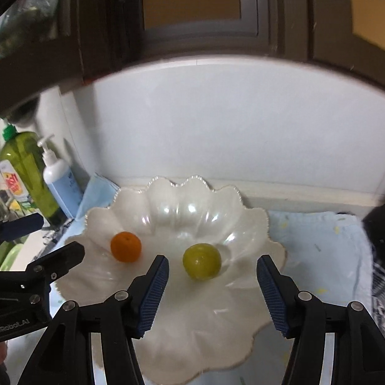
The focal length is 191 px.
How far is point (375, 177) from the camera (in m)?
0.252
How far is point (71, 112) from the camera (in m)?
0.234
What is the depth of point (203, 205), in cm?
29.2
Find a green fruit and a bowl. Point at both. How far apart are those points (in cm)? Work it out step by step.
Green fruit: pixel (201, 261), depth ≈ 21.5 cm
Bowl: pixel (197, 340), depth ≈ 17.3 cm
Gap across the image ≈ 8.4 cm
Depth gap = 21.5 - 17.3 = 4.2 cm
Straight-line distance = √(gap across the image² + depth gap²) = √(8.4² + 4.2²) = 9.4 cm
